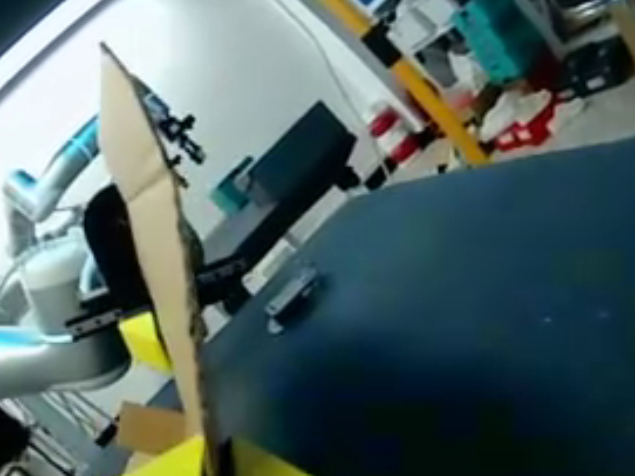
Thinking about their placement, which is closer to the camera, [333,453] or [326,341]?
[333,453]

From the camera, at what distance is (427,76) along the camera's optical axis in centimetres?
348.9

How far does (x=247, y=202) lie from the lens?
2.265 meters

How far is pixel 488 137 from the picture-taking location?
8.127 ft

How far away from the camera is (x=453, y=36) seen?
3047 millimetres

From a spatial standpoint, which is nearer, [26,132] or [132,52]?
[26,132]

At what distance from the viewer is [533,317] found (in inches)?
11.07

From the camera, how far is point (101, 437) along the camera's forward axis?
180.3 cm

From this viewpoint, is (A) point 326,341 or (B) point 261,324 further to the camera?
(B) point 261,324

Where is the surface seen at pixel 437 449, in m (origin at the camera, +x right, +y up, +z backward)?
(0.072, -0.115, -0.253)

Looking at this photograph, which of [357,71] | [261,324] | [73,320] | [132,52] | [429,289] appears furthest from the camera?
[357,71]

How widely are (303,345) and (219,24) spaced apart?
329.6 centimetres

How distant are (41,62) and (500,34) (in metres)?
2.902

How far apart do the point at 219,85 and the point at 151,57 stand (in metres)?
0.519

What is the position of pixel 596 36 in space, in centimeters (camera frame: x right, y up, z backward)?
(155.0, 104.7, -216.9)

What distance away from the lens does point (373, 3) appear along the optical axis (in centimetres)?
323.5

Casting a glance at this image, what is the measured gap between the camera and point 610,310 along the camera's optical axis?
233 mm

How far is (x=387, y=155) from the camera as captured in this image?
3757 millimetres

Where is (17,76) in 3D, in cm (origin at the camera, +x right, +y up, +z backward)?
(-199.7, 114.9, -277.5)

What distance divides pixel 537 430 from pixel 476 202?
289 mm

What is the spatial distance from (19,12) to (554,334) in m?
3.599

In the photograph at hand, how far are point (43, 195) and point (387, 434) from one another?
1204 mm

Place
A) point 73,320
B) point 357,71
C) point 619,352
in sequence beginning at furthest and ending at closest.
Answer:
1. point 357,71
2. point 73,320
3. point 619,352
